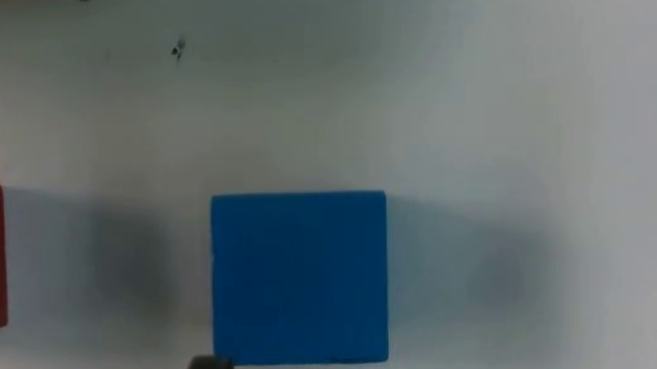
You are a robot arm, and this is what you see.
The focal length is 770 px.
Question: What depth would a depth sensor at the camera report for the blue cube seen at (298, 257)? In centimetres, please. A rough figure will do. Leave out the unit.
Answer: 22

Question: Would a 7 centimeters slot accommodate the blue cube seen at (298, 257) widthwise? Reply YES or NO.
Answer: YES

